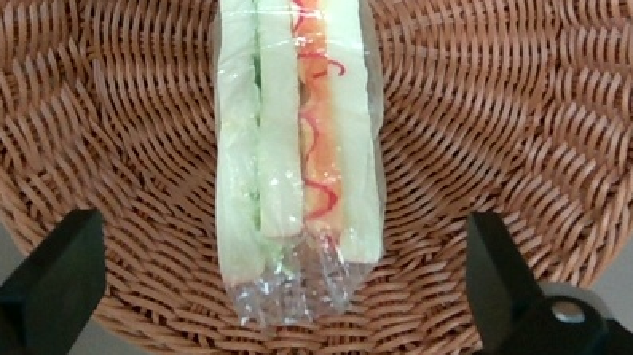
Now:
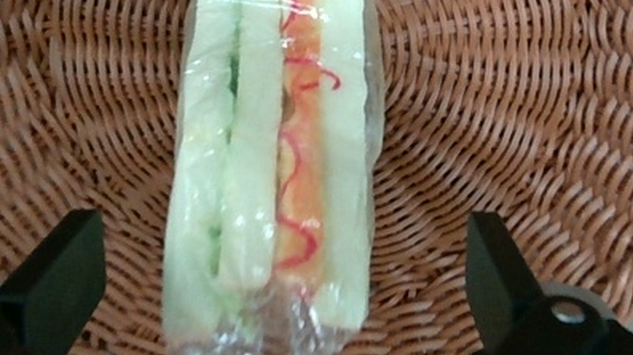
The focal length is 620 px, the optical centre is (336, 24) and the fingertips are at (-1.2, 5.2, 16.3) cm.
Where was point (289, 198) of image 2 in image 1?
[311, 164]
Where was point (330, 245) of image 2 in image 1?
[348, 197]
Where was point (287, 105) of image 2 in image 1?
[303, 91]
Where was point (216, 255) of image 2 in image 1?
[258, 213]
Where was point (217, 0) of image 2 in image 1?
[238, 12]
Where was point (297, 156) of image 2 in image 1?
[315, 130]
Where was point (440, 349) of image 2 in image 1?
[457, 301]
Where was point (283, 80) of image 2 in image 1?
[298, 72]
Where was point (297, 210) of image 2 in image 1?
[318, 172]
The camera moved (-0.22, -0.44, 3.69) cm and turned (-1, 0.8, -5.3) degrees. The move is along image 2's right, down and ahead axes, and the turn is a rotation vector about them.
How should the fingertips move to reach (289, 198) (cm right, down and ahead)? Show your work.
In image 1: (311, 164)
Lens distortion: small
With the camera's turn undone = (311, 164) rotated by (1, -0.8, 5.3) degrees = (290, 149)
Shift in y = 149 - 198 = -49 px
Pixels from centre = 149 - 24 = 125 px
Depth = (focal length * move down - pixels from centre * move ahead) / shift = (620 * (-0.44) - 125 * 3.69) / (-49) = (-272.8 - 461.25) / (-49) = -734.05 / (-49) = 15.0 cm
Right of the camera = (x - centre x) * depth / focal length = (289 - 336) * 15.0 / 620 = -1.1 cm
Down from the camera = (y - centre y) * depth / focal length = (198 - 24) * 15.0 / 620 = 4.2 cm
Offset = (right, down, depth) - fingertips = (-1.1, 4.2, 15.0) - (-1.2, 5.2, 16.3) = (0.1, -1.0, -1.3) cm
Would the fingertips close on that exact spot? maybe
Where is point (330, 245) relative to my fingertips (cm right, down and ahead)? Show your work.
In image 1: (348, 197)
Lens distortion: small
With the camera's turn undone = (348, 197) rotated by (1, -0.8, 5.3) degrees = (324, 185)
Shift in y = 185 - 245 = -60 px
Pixels from centre = 185 - 24 = 161 px
Depth = (focal length * move down - pixels from centre * move ahead) / shift = (620 * (-0.44) - 161 * 3.69) / (-60) = (-272.8 - 594.09) / (-60) = -866.89 / (-60) = 14.4 cm
Right of the camera = (x - centre x) * depth / focal length = (330 - 336) * 14.4 / 620 = -0.1 cm
Down from the camera = (y - centre y) * depth / focal length = (245 - 24) * 14.4 / 620 = 5.1 cm
Offset = (right, down, depth) - fingertips = (-0.1, 5.1, 14.4) - (-1.2, 5.2, 16.3) = (1.1, -0.1, -1.9) cm
Would the fingertips close on that exact spot? yes
